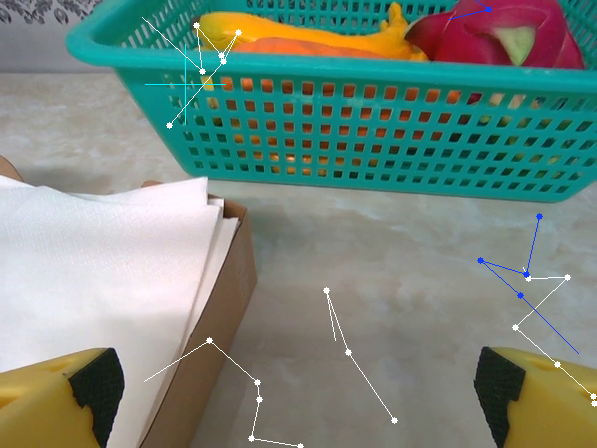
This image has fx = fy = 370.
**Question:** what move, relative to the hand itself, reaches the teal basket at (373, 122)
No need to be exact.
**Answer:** Right: 4cm; up: 4cm; forward: 14cm

